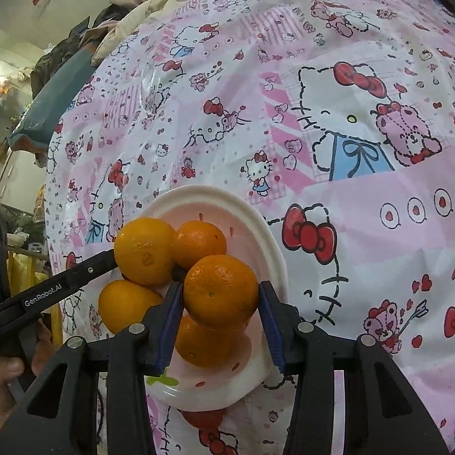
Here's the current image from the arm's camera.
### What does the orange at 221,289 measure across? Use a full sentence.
From the image, the width of the orange at 221,289 is estimated at 1.5 in.

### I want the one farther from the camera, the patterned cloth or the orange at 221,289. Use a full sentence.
When the patterned cloth and the orange at 221,289 are compared by camera distance, the farther is the patterned cloth.

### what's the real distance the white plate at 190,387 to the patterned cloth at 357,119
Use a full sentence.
The distance from the white plate at 190,387 to the patterned cloth at 357,119 is 10.3 in.

